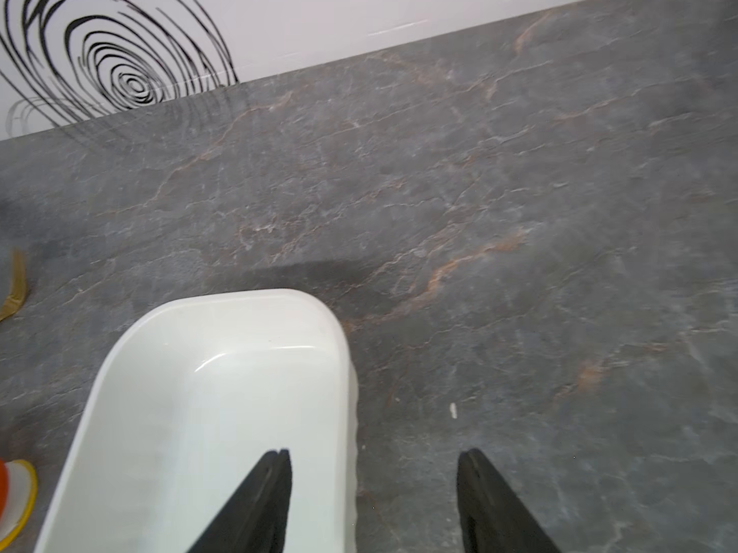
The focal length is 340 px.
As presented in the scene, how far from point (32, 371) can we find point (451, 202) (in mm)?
403

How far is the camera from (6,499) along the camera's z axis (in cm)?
24.5

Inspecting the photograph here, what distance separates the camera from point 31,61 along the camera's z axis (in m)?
0.450

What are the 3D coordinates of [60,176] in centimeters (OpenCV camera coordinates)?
(-39.9, -12.1, 44.3)

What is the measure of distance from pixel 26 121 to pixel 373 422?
2.202ft

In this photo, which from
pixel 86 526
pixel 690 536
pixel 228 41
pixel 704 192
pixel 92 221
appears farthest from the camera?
pixel 228 41

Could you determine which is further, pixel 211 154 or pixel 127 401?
pixel 211 154

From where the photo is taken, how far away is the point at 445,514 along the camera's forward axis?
0.198 m

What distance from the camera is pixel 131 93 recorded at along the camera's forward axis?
1.585 ft

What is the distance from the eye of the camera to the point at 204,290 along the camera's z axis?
309 mm

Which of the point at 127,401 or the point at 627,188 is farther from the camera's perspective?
the point at 627,188

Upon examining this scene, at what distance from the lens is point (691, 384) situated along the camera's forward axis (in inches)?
7.77

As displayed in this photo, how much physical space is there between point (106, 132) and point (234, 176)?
24.5 cm

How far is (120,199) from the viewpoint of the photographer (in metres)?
0.394

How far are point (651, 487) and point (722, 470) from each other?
0.120ft

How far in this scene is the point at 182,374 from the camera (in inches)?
10.12

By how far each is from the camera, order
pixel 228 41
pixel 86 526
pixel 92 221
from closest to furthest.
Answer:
pixel 86 526, pixel 92 221, pixel 228 41

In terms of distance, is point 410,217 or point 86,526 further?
point 410,217

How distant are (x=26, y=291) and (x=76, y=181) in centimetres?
14.3

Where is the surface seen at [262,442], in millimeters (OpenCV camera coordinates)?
(-72, 105, 233)

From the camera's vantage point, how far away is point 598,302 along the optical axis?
22.8 centimetres

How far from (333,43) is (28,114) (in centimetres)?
47.3

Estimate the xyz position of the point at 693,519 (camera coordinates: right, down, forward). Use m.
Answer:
(0.166, 0.116, 0.174)
